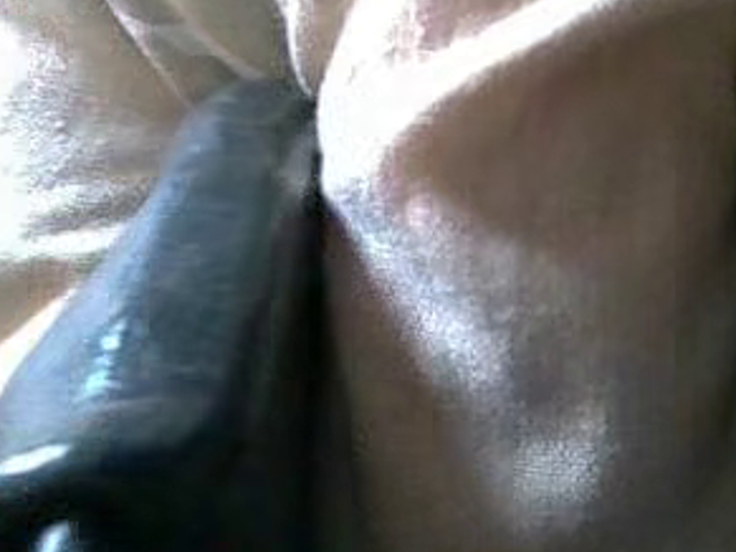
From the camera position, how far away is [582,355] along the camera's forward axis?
0.203ft

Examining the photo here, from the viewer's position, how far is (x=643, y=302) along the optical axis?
0.062 m

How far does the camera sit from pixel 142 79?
9.4cm

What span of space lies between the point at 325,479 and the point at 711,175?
32 mm

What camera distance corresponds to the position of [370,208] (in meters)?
0.065

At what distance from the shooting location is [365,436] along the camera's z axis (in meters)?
0.067

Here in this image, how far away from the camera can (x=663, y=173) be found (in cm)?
6.1

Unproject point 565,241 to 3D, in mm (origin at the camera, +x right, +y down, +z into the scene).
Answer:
(12, -2, 61)

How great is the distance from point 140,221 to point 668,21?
35 millimetres

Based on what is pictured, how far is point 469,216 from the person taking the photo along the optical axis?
0.203 ft

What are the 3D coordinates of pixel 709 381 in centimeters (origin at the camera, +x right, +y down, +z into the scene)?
(2.2, 0.7, 6.4)

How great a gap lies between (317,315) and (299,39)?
0.80 inches

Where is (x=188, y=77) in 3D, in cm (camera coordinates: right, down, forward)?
(-1.5, -1.7, 9.1)

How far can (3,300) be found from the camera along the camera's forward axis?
3.92 inches

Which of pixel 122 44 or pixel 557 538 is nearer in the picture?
pixel 557 538

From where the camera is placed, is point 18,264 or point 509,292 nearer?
point 509,292

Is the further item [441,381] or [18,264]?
[18,264]

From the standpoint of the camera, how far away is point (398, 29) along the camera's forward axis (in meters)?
0.063

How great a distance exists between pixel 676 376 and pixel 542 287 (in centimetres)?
1.1
